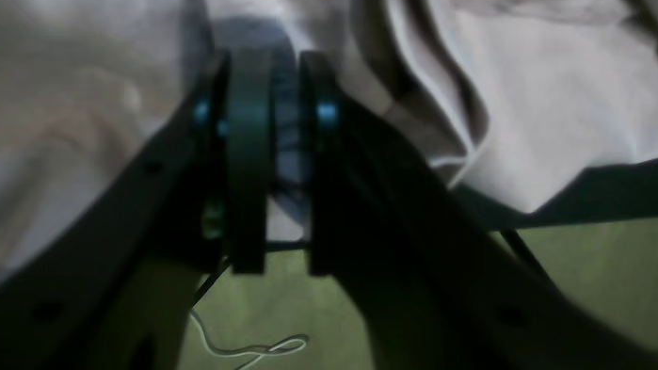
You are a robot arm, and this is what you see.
**Question:** Who's closer to the camera, the point at (509, 167) or the point at (458, 266)?
A) the point at (458, 266)
B) the point at (509, 167)
**Answer:** A)

**Question:** Who's closer to the camera, the point at (21, 39) or the point at (57, 327)?
A) the point at (21, 39)
B) the point at (57, 327)
**Answer:** B)

**Question:** Who's closer to the camera, the point at (107, 255) or the point at (516, 92)?
A) the point at (107, 255)
B) the point at (516, 92)
**Answer:** A)

**Question:** Could you estimate how far the point at (459, 268) is from the camera?
A) 0.039 meters
B) 0.023 meters
C) 0.067 meters
**Answer:** C)

